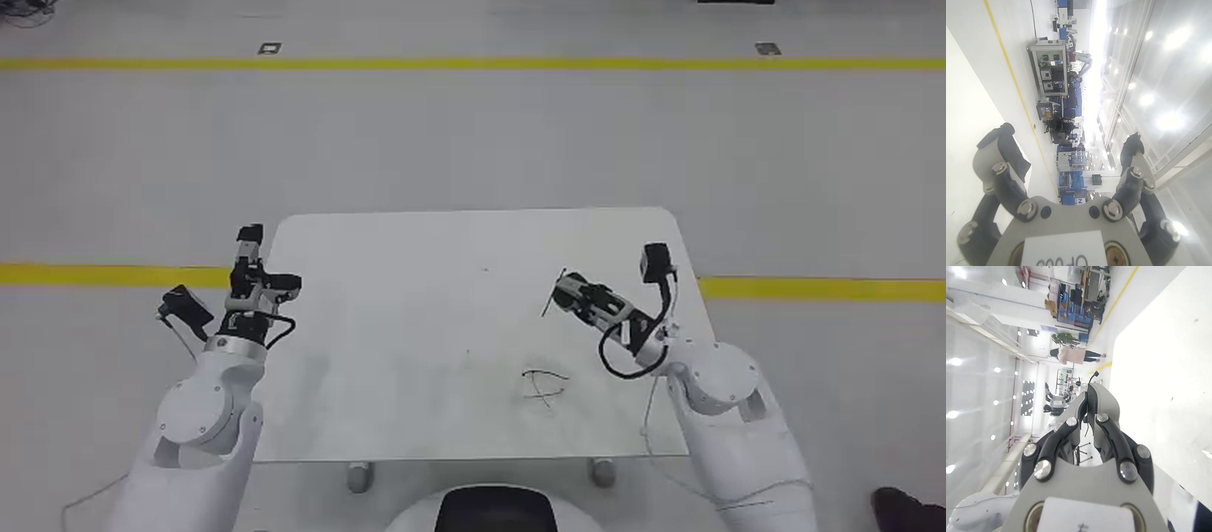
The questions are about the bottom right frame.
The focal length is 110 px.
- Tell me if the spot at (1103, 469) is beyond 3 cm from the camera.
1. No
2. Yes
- 2
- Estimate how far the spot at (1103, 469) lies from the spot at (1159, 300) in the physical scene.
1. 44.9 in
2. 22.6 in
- 2
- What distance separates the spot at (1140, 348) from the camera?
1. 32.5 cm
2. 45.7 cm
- 2
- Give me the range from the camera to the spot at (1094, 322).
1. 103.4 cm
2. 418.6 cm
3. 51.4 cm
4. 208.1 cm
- 2
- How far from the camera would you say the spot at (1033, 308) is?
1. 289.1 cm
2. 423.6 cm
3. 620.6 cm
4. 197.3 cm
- 2
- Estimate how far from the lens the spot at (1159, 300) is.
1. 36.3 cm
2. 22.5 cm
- 1
